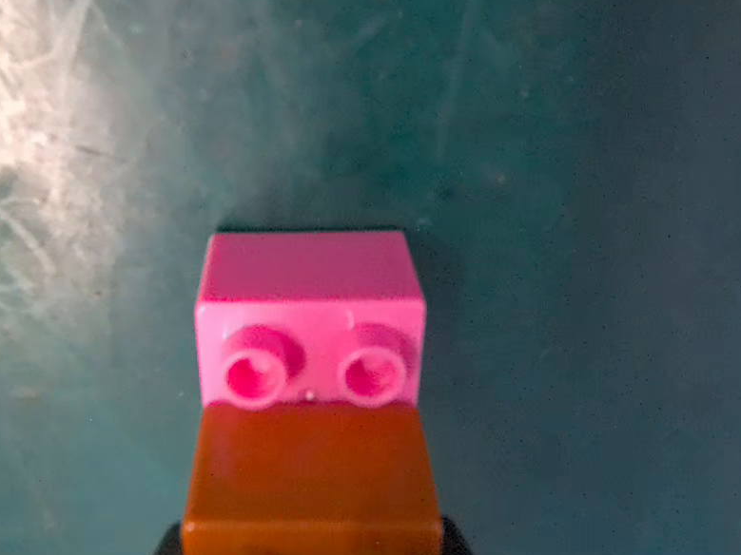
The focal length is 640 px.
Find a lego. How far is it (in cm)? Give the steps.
Location: (307, 301)
Opposite edges: (195, 322), (424, 318)
Size in the image = √((424 − 195)² + (322 − 318)²) = 229 px
Actual size ≈ 3.2 cm
Depth = focal length × actual size / size in the image = 640 × 3.2 / 229 = 8.9 cm
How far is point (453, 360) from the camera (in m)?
0.114
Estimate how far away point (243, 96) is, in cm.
9.4
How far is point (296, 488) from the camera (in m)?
0.079
